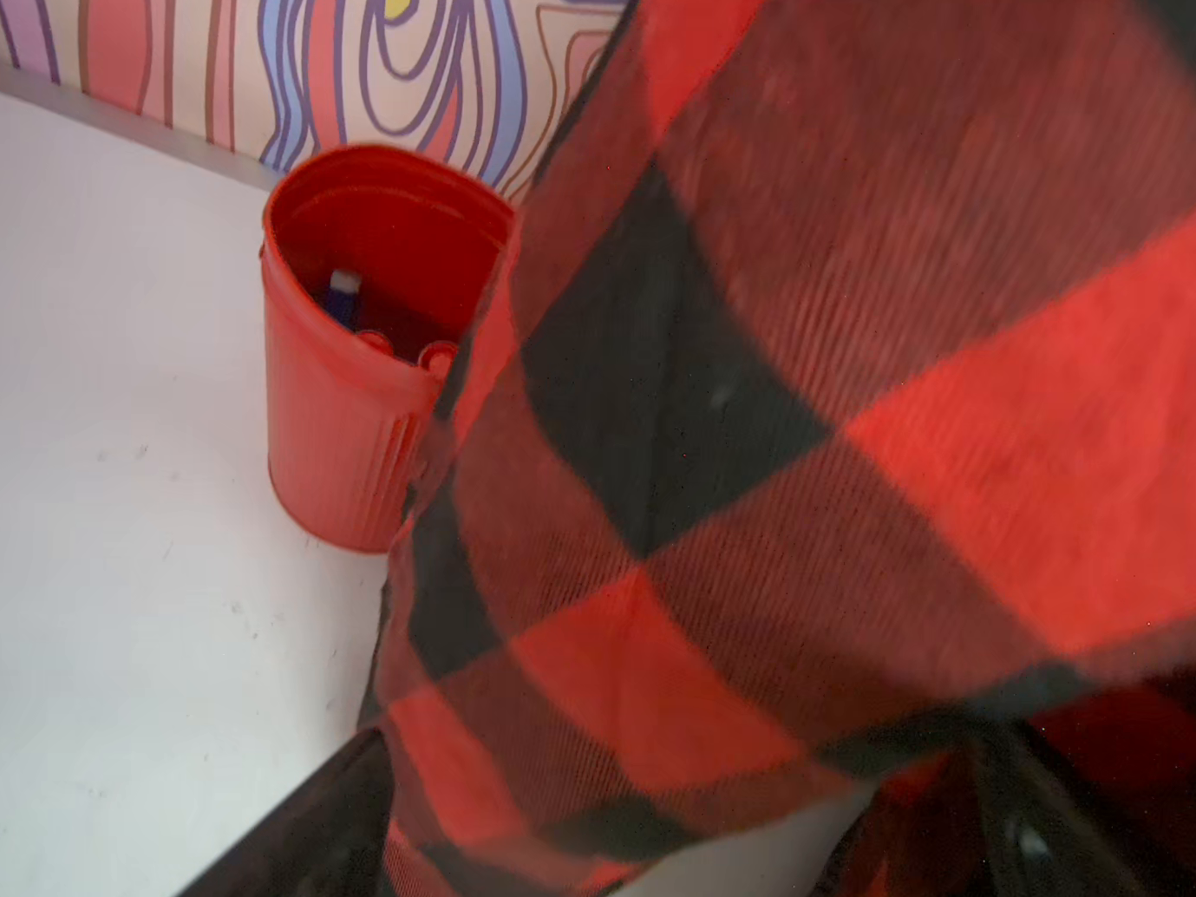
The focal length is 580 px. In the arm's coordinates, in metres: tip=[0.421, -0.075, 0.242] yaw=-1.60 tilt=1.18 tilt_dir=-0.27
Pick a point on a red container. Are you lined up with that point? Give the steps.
Red container: at (372, 211)
Where the gripper would land if it went straight down: (400, 847)
Offset right in the picture ≈ -0.088 m
Offset up in the picture ≈ 0.208 m
Picture right, in the arm's axes = (cos(yaw), sin(yaw)) = (cos(-1.60), sin(-1.60)) = (-0.029, -1.000)
Picture up, in the arm's axes = (-sin(yaw), cos(yaw)) = (1.000, -0.029)
Move = offset right * picture right + offset up * picture up = -0.088 * (-0.029, -1.000) + 0.208 * (1.000, -0.029) = (0.211, 0.082) m
Target = tip + move = (0.421, -0.075) + (0.211, 0.082) = (0.632, 0.007) m
Distance to move = sqrt(0.211^2 + 0.082^2) = 0.226 m
Lined up (within 0.02 m)? 0.226 >= 0.02, so no
